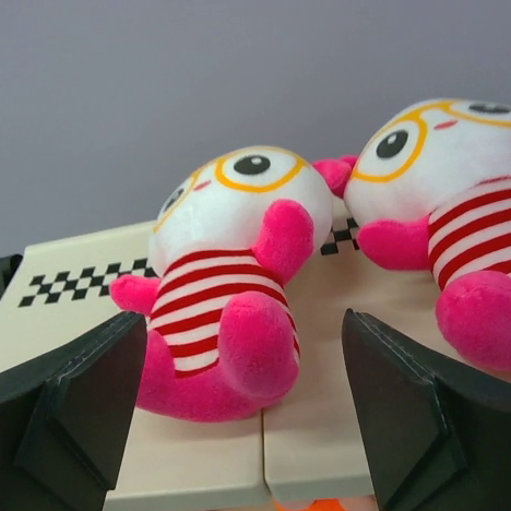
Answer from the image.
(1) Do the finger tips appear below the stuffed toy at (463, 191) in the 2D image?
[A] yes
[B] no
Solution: [A] yes
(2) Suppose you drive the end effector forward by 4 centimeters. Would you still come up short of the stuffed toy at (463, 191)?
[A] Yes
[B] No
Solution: [A] Yes
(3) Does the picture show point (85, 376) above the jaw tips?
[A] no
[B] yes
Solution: [A] no
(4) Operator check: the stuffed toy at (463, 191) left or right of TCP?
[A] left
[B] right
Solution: [B] right
